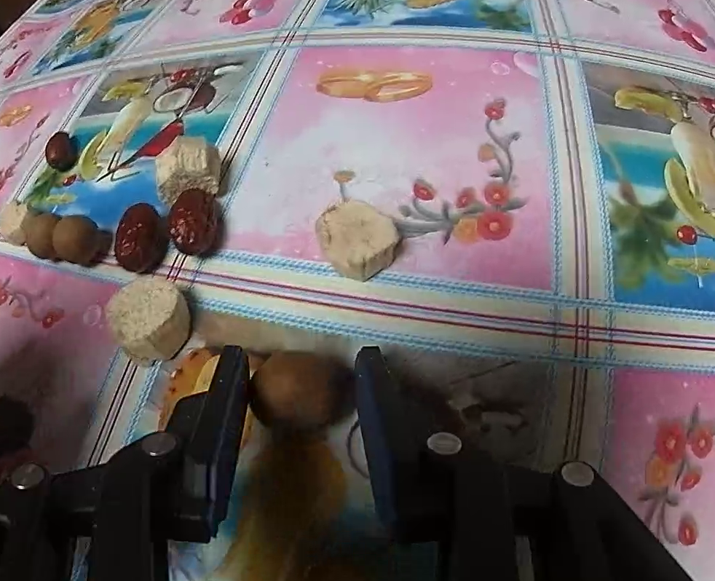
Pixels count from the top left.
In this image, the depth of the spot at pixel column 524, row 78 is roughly 17.7 centimetres.
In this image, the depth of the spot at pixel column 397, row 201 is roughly 15.7 centimetres.
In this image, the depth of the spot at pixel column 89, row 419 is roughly 13.4 centimetres.
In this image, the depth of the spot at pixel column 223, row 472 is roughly 8.1 centimetres.
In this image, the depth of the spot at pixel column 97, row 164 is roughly 19.9 centimetres.
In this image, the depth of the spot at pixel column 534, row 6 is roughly 20.4 centimetres.
